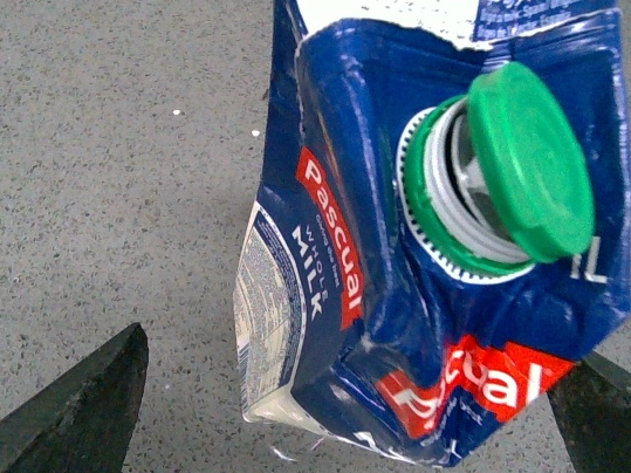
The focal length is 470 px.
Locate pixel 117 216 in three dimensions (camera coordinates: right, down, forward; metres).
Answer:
(-0.115, -0.012, 0.267)

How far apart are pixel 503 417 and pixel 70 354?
8.33 inches

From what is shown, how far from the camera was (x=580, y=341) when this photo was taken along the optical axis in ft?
0.26

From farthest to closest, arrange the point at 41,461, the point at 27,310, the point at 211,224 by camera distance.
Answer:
the point at 211,224 > the point at 27,310 > the point at 41,461

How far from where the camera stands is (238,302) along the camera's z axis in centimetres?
23.5

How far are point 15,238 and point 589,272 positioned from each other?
0.27m

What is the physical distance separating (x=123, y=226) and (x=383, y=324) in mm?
232

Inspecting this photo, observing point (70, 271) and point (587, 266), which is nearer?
point (587, 266)

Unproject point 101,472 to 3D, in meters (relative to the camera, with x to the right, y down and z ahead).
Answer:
(-0.038, 0.042, 0.079)

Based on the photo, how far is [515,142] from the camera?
0.06 m

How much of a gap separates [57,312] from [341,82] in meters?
0.22

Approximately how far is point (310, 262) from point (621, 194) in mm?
78

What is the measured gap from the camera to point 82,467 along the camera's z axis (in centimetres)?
7.3

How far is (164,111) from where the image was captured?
12.09 inches

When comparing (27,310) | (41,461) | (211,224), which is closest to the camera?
(41,461)

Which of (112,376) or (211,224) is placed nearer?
(112,376)

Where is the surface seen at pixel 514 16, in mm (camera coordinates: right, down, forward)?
(34, -38, 83)

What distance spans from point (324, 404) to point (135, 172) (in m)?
0.21

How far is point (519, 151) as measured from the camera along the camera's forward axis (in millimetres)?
62

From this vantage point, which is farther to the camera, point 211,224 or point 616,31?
point 211,224

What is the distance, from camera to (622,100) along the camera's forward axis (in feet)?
0.26

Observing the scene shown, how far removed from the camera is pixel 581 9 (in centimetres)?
8.1

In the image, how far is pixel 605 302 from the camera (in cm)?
7.7
